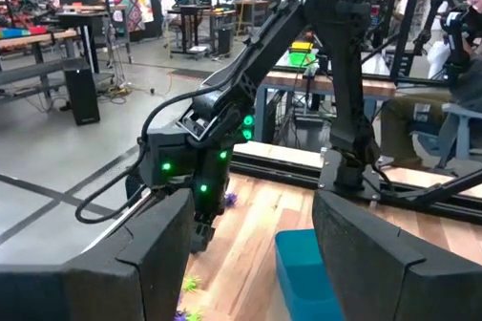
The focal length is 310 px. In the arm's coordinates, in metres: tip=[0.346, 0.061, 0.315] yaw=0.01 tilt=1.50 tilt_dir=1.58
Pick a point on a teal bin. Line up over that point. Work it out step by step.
Teal bin: at (312, 302)
Where the gripper would land: below the picture
Offset right in the picture ≈ 0.095 m
Offset up in the picture ≈ 0.180 m
Picture right, in the arm's axes = (cos(yaw), sin(yaw)) = (cos(0.01), sin(0.01)) = (1.000, 0.010)
Picture up, in the arm's axes = (-sin(yaw), cos(yaw)) = (-0.010, 1.000)
Move = offset right · picture right + offset up · picture up = 0.095 · (1.000, 0.010) + 0.180 · (-0.010, 1.000) = (0.093, 0.181) m
Target = tip + move = (0.346, 0.061) + (0.093, 0.181) = (0.439, 0.242) m
Distance to move = √(0.093² + 0.181²) = 0.203 m
Lined up before the move (within 0.02 m)? 0.203 ≥ 0.02, so no
